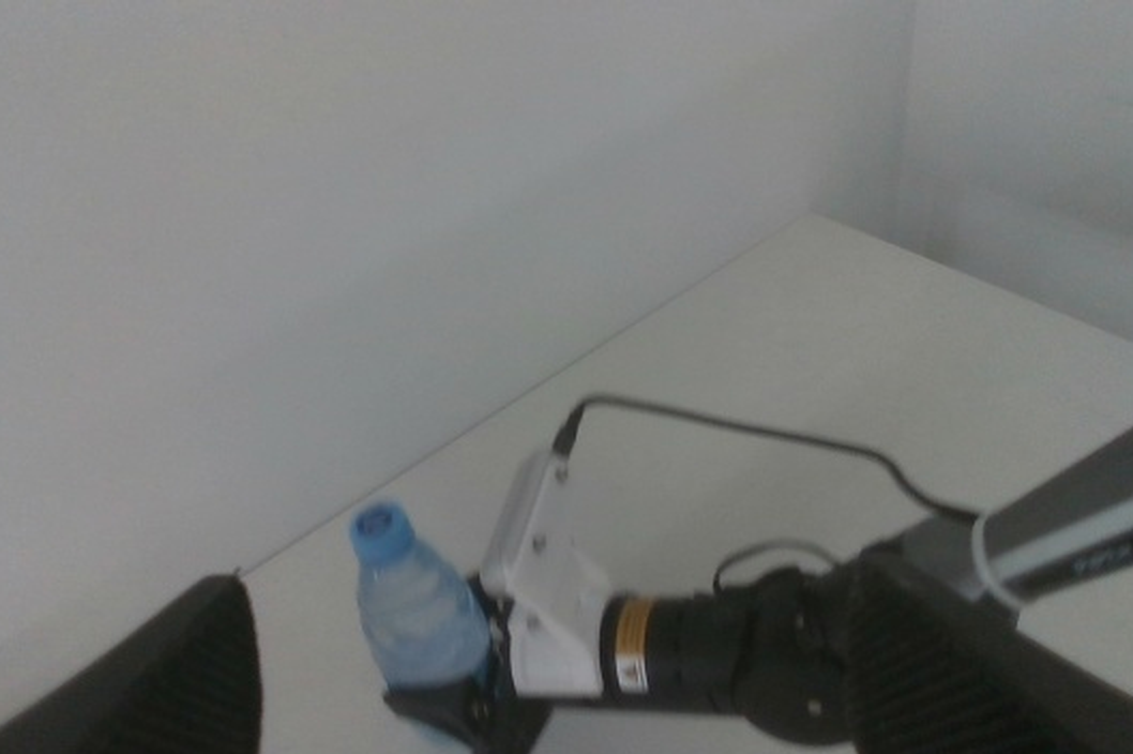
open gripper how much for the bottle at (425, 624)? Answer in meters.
0.054 meters

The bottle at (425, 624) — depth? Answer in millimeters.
496 millimeters

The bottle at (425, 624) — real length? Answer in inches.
4.0 inches

